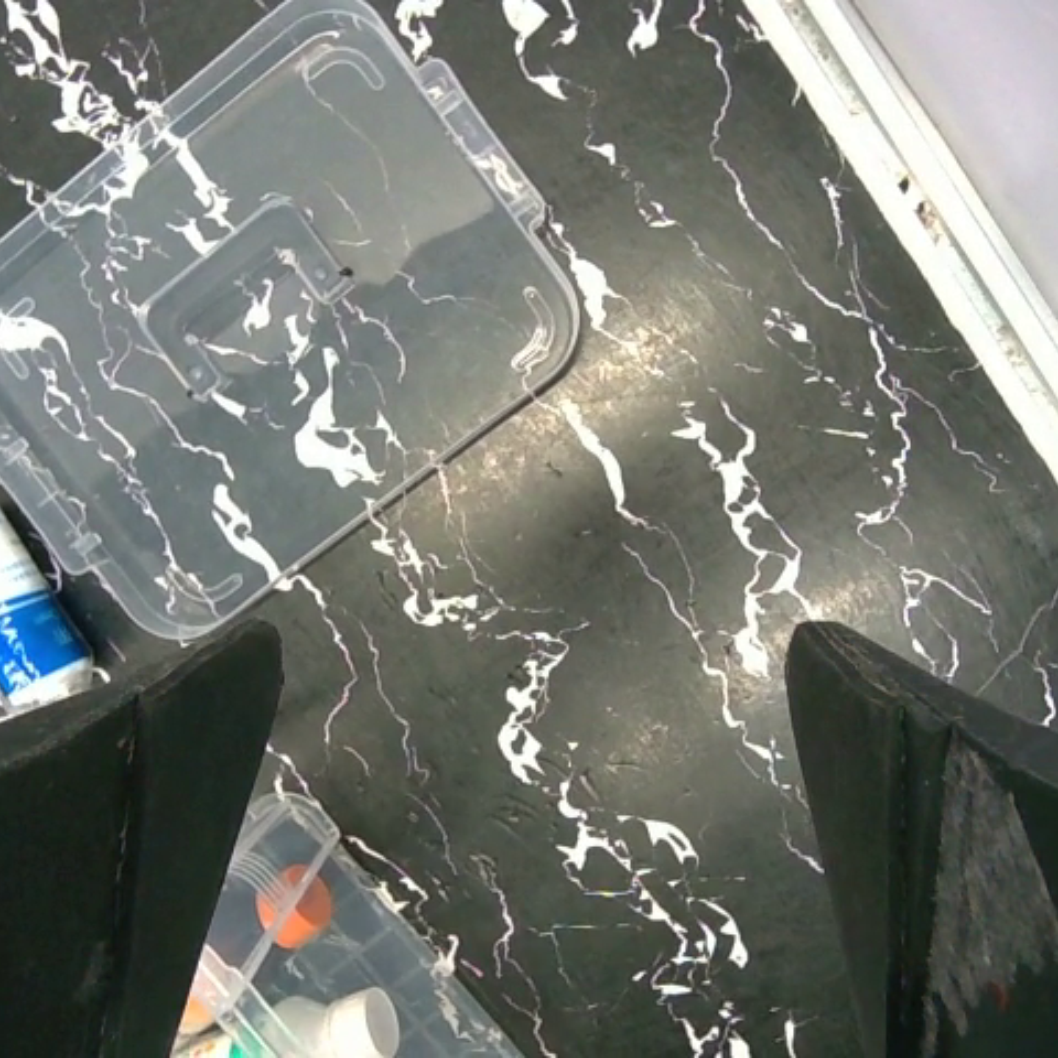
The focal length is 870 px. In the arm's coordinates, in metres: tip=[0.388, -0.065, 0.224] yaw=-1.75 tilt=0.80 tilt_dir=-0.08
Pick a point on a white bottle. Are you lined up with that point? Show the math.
White bottle: pixel (360, 1026)
Spot straight below the gripper: (594, 533)
Gap right in the image: about -0.092 m
Gap up in the image: about -0.200 m
Image right, in the arm's axes = (cos(yaw), sin(yaw)) = (cos(-1.75), sin(-1.75)) = (-0.178, -0.984)
Image up, in the arm's axes = (-sin(yaw), cos(yaw)) = (0.984, -0.178)
Move = gap right * image right + gap up * image up = -0.092 * (-0.178, -0.984) + (-0.200) * (0.984, -0.178) = (-0.180, 0.126) m
Target = tip + move = (0.388, -0.065) + (-0.180, 0.126) = (0.208, 0.061) m
Distance to move = sqrt((-0.180)^2 + 0.126^2) = 0.220 m
Lined up (within 0.02 m)? 0.220 >= 0.02, so no
